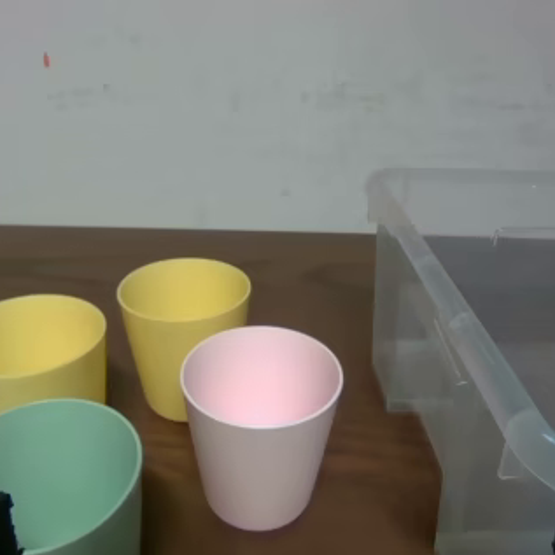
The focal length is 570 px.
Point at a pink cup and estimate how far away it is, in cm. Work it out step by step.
Location: (261, 370)
Edge pixels: (251, 327), (291, 520)
Size in the image = √((291 − 251)² + (520 − 327)²) = 197 px
True size ≈ 9.9 cm
Depth = focal length × true size / size in the image = 570 × 9.9 / 197 = 28.6 cm
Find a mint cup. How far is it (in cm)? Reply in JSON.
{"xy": [55, 454], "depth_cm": 25.3}
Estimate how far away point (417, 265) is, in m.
0.255
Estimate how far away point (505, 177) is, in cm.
36.4
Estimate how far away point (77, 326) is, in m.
0.316
